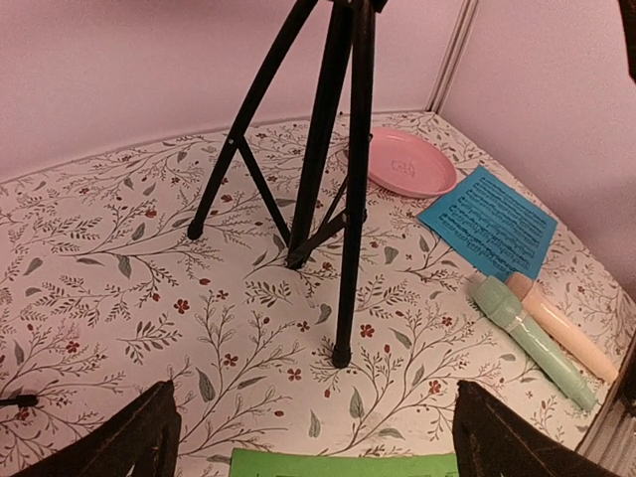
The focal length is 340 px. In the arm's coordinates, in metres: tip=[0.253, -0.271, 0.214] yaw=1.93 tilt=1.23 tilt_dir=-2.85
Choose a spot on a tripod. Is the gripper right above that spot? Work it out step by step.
Tripod: pixel (345, 32)
Going straight down, the gripper lands at: (266, 465)
Offset right in the picture ~ 0.007 m
Offset up in the picture ~ 0.208 m
Picture right, in the arm's axes = (cos(yaw), sin(yaw)) = (cos(1.93), sin(1.93)) = (-0.352, 0.936)
Picture up, in the arm's axes = (-sin(yaw), cos(yaw)) = (-0.936, -0.352)
Move = offset right * picture right + offset up * picture up = 0.007 * (-0.352, 0.936) + 0.208 * (-0.936, -0.352) = (-0.197, -0.067) m
Target = tip + move = (0.253, -0.271) + (-0.197, -0.067) = (0.056, -0.338) m
Distance to move = sqrt((-0.197)**2 + (-0.067)**2) = 0.208 m
Lined up (within 0.02 m)? 0.208 >= 0.02, so no
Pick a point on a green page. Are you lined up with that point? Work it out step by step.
Green page: pixel (248, 462)
Going straight down, the gripper lands at: (266, 465)
Offset right in the picture ~ -0.016 m
Offset up in the picture ~ 0.001 m
Picture right, in the arm's axes = (cos(yaw), sin(yaw)) = (cos(1.93), sin(1.93)) = (-0.352, 0.936)
Picture up, in the arm's axes = (-sin(yaw), cos(yaw)) = (-0.936, -0.352)
Move = offset right * picture right + offset up * picture up = -0.016 * (-0.352, 0.936) + 0.001 * (-0.936, -0.352) = (0.005, -0.015) m
Target = tip + move = (0.253, -0.271) + (0.005, -0.015) = (0.258, -0.286) m
Distance to move = sqrt(0.005**2 + (-0.015)**2) = 0.016 m
Lined up (within 0.02 m)? 0.016 < 0.02, so yes
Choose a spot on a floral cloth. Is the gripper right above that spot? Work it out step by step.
Floral cloth: pixel (117, 305)
Going straight down, the gripper lands at: (266, 465)
Offset right in the picture ~ -0.172 m
Offset up in the picture ~ 0.136 m
Picture right, in the arm's axes = (cos(yaw), sin(yaw)) = (cos(1.93), sin(1.93)) = (-0.352, 0.936)
Picture up, in the arm's axes = (-sin(yaw), cos(yaw)) = (-0.936, -0.352)
Move = offset right * picture right + offset up * picture up = -0.172 * (-0.352, 0.936) + 0.136 * (-0.936, -0.352) = (-0.067, -0.209) m
Target = tip + move = (0.253, -0.271) + (-0.067, -0.209) = (0.186, -0.480) m
Distance to move = sqrt((-0.067)**2 + (-0.209)**2) = 0.219 m
Lined up (within 0.02 m)? 0.219 >= 0.02, so no
